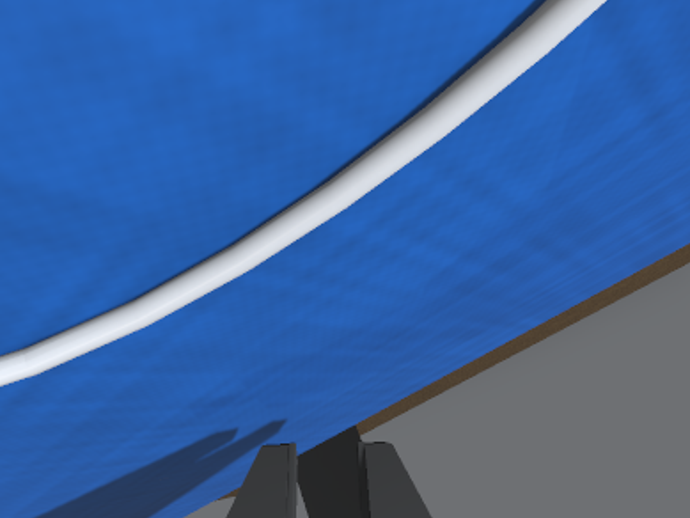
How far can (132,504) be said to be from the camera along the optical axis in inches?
6.91

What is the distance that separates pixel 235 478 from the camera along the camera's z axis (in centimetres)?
20.1

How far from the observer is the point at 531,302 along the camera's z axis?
13.8cm

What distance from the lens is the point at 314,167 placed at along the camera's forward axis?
58mm

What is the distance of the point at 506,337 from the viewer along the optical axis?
0.532 feet

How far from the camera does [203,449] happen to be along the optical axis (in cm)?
14.6

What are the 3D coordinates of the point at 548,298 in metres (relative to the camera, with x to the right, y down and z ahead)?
(0.052, 0.010, 0.141)

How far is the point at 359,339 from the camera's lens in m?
0.113

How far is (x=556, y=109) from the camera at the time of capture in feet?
0.215

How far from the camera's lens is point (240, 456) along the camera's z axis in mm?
172

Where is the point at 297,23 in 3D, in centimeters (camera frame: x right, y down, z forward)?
(-0.4, -1.8, 4.1)
